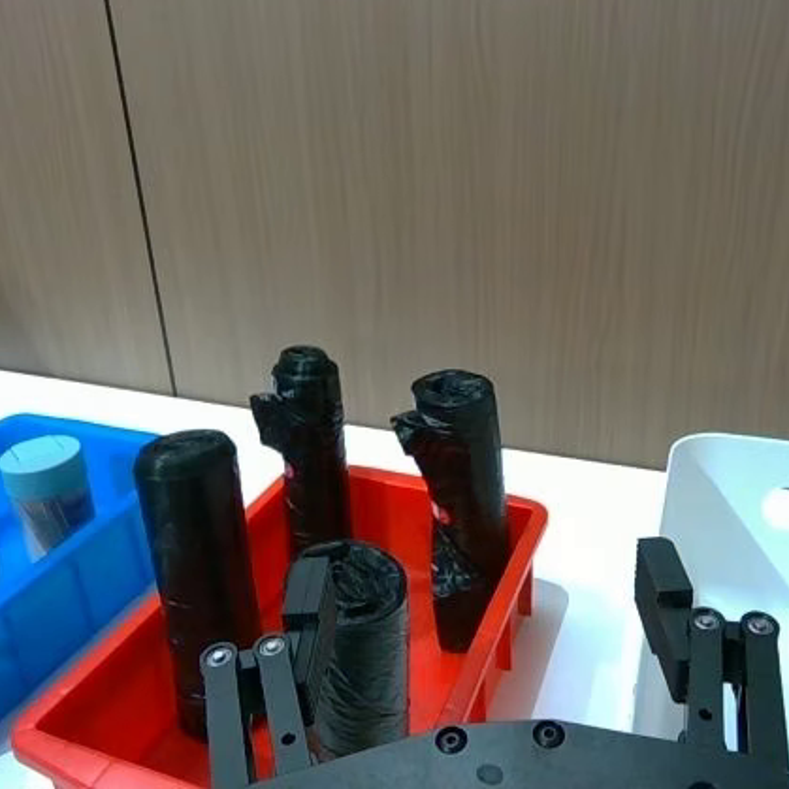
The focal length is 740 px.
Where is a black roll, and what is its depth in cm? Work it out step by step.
Pixel: (189, 477)
Edge pixels: (159, 590), (250, 575)
Apparent size = sqrt((250 - 159)^2 + (590 - 575)^2) = 92 px
True size: about 4.1 cm
Depth = focal length * true size / apparent size = 740 * 4.1 / 92 = 33.0 cm
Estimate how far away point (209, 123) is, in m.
0.638
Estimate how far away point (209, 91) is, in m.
0.627
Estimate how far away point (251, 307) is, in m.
0.693
